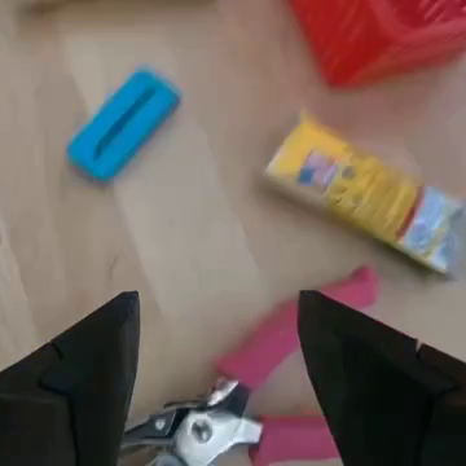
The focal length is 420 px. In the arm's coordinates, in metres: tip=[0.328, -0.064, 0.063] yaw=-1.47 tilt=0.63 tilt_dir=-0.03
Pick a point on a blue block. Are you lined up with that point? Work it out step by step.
Blue block: pixel (126, 122)
Going straight down, the gripper lands at: (188, 323)
Gap right in the image ≈ -0.028 m
Gap up in the image ≈ 0.084 m
Image right, in the arm's axes = (cos(yaw), sin(yaw)) = (cos(-1.47), sin(-1.47)) = (0.101, -0.995)
Image up, in the arm's axes = (-sin(yaw), cos(yaw)) = (0.995, 0.101)
Move = gap right · image right + gap up · image up = -0.028 · (0.101, -0.995) + 0.084 · (0.995, 0.101) = (0.081, 0.036) m
New position = tip + move = (0.328, -0.064) + (0.081, 0.036) = (0.409, -0.028) m
Distance to move = √(0.081² + 0.036²) = 0.089 m
Lined up (within 0.02 m)? 0.089 ≥ 0.02, so no
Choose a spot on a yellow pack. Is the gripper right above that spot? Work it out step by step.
Yellow pack: pixel (369, 194)
Going straight down, the gripper lands at: (188, 323)
Gap right in the image ≈ 0.075 m
Gap up in the image ≈ 0.052 m
Image right, in the arm's axes = (cos(yaw), sin(yaw)) = (cos(-1.47), sin(-1.47)) = (0.101, -0.995)
Image up, in the arm's axes = (-sin(yaw), cos(yaw)) = (0.995, 0.101)
Move = gap right · image right + gap up · image up = 0.075 · (0.101, -0.995) + 0.052 · (0.995, 0.101) = (0.059, -0.069) m
New position = tip + move = (0.328, -0.064) + (0.059, -0.069) = (0.387, -0.133) m
Distance to move = √(0.059² + (-0.069)²) = 0.091 m
Lined up (within 0.02 m)? 0.091 ≥ 0.02, so no
